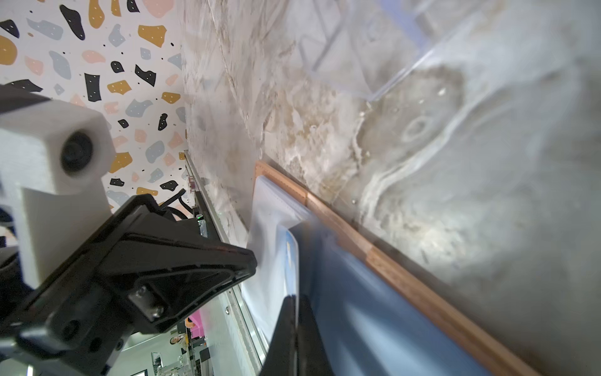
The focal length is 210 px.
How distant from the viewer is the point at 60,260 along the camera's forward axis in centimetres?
11.5

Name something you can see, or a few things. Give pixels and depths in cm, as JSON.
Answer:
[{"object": "blue VIP credit card", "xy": [290, 262], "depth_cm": 11.2}]

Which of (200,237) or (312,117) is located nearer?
(312,117)

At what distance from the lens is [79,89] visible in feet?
1.466

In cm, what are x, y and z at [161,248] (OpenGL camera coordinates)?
(-8.2, -3.5, -12.7)

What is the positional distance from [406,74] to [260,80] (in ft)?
0.349

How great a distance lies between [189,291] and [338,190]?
0.126 metres

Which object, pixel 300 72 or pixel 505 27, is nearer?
pixel 505 27

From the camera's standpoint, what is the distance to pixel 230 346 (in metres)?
0.324

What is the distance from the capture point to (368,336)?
3.22 inches

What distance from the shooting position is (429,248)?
0.208 feet

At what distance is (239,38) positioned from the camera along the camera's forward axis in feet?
0.552

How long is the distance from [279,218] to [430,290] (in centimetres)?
8.9

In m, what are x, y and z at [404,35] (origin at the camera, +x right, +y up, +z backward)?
(0.032, 0.042, -0.063)

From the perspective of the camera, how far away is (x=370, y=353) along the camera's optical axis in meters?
0.081

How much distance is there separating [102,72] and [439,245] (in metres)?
0.654

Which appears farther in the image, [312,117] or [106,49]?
[106,49]

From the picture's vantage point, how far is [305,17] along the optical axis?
9.9 cm
